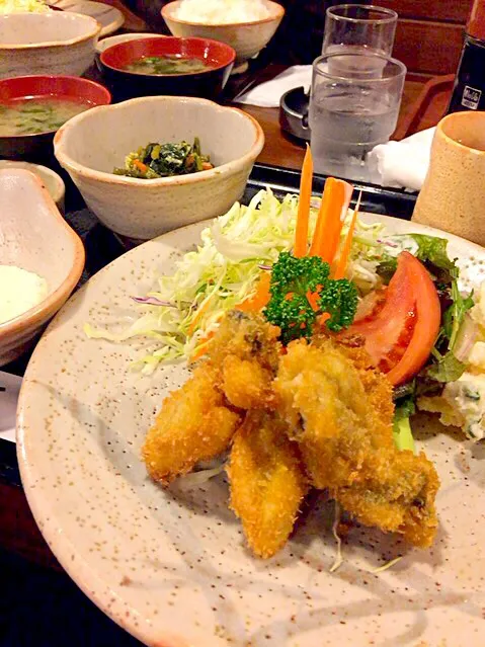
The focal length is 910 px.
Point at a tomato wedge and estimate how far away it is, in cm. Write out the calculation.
Location: (402, 322)
Endpoints: (389, 379), (417, 259)
Size in the image = √((417 - 389)² + (379 - 259)²) = 123 px
Physical size ≈ 6.0 cm
Distance = focal length × physical size / size in the image = 910 × 6.0 / 123 = 44.4 cm
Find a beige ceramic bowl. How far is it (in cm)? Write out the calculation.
Location: (163, 193)
Endpoints: (64, 167), (260, 151)
Size in the image = √((260 - 64)² + (167 - 151)²) = 197 px
Physical size ≈ 11.0 cm
Distance = focal length × physical size / size in the image = 910 × 11.0 / 197 = 50.8 cm
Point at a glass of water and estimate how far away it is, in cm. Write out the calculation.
Location: (352, 110)
Endpoints: (334, 175), (369, 54)
Size in the image = √((369 - 334)² + (175 - 54)²) = 126 px
Physical size ≈ 8.4 cm
Distance = focal length × physical size / size in the image = 910 × 8.4 / 126 = 60.7 cm
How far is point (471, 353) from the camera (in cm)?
43.9
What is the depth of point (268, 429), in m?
0.387
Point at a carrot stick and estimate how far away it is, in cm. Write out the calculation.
Location: (304, 206)
Endpoints: (299, 257), (309, 146)
Size in the image = √((309 - 299)² + (257 - 146)²) = 111 px
Physical size ≈ 5.6 cm
Distance = focal length × physical size / size in the image = 910 × 5.6 / 111 = 45.9 cm
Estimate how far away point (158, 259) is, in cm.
49.0
